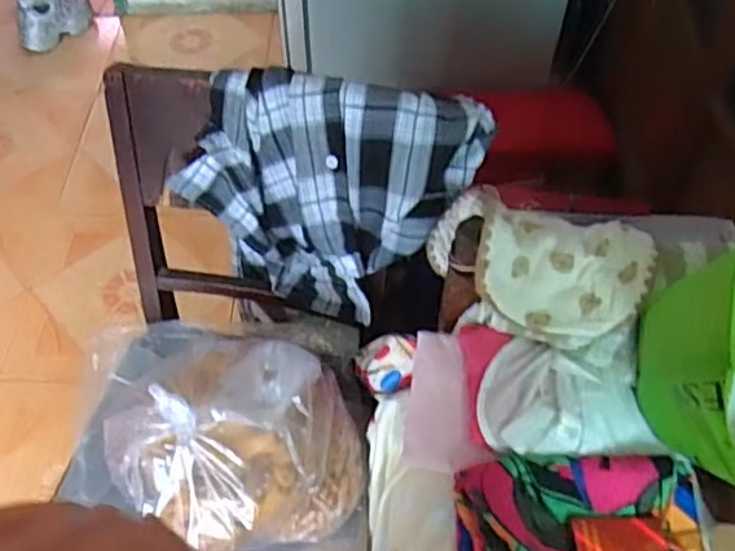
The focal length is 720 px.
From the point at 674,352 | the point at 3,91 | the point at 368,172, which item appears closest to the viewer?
the point at 674,352

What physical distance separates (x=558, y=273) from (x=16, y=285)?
1.315 m

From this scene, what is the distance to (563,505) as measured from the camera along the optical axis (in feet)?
2.338

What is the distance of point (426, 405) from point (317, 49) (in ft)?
3.826

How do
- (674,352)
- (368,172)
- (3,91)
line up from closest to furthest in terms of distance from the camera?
(674,352) < (368,172) < (3,91)

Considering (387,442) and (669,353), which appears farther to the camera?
(387,442)

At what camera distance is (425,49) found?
173.4 centimetres

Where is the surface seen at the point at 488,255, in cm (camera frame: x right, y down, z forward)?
(11.6, -1.8, 72.0)

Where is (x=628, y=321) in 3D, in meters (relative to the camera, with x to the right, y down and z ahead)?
(0.254, 0.047, 0.732)

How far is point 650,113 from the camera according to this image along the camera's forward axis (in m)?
1.501

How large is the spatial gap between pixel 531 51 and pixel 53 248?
3.910 ft

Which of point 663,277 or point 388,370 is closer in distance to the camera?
point 663,277

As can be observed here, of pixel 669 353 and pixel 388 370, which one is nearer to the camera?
pixel 669 353

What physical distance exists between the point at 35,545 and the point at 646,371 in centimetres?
68.5

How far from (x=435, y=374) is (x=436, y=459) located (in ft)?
0.296

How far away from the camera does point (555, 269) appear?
2.418ft

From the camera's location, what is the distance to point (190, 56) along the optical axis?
2.196m

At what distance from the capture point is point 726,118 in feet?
3.996

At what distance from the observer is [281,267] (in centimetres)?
97.0

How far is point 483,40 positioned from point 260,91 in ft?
3.402

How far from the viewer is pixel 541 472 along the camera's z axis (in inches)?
28.32

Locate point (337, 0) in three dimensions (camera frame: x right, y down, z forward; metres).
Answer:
(-0.073, -0.617, 1.663)

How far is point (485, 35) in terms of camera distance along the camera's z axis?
1697 millimetres
